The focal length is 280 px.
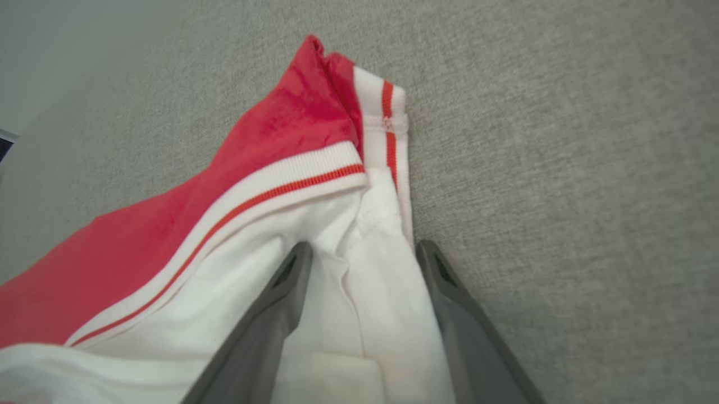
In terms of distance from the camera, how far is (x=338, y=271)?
8.9 cm

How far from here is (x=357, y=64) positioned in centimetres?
11.4

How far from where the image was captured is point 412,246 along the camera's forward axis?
0.282 feet

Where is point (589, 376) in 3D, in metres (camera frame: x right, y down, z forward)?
(0.055, 0.042, 0.063)

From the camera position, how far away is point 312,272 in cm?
9.3

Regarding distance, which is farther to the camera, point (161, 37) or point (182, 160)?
point (161, 37)

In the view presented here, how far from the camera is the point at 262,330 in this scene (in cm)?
6.7

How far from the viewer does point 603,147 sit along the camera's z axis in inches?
2.83

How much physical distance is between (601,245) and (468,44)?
7.6 centimetres

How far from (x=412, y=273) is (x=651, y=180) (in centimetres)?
6.5

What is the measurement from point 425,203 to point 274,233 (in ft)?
0.162

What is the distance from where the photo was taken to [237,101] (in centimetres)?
14.0

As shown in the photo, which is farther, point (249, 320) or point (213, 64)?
point (213, 64)

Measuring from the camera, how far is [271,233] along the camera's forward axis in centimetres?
8.9

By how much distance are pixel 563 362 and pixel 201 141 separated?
0.550 ft

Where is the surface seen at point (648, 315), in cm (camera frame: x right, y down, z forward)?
(6.8, 2.7, 6.0)

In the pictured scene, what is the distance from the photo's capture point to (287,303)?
7.5 cm

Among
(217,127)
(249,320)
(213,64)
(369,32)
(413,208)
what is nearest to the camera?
(249,320)

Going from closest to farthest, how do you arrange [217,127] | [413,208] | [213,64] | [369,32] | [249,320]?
1. [249,320]
2. [413,208]
3. [369,32]
4. [217,127]
5. [213,64]

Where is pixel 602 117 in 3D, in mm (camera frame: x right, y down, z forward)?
(68, -23, 74)

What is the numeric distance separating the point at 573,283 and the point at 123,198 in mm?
220

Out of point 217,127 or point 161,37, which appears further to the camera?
point 161,37

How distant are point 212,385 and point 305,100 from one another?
0.078m
